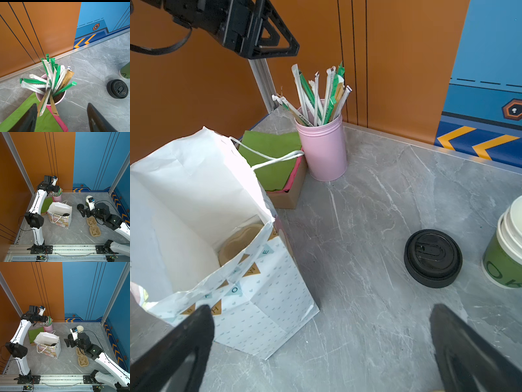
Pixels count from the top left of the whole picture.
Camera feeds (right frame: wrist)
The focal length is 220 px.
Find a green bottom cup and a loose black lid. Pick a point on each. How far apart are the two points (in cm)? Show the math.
Green bottom cup: pixel (510, 265), depth ~ 30.3 cm
Loose black lid: pixel (432, 258), depth ~ 36.5 cm
Offset across the image ~ 7.6 cm
Depth offset = 36.5 - 30.3 = 6.2 cm
Distance = sqrt(offset across the image**2 + depth offset**2) = sqrt(7.6**2 + 6.2**2) = 9.8 cm
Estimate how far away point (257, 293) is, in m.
0.226
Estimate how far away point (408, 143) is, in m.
0.601
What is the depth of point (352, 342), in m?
0.350
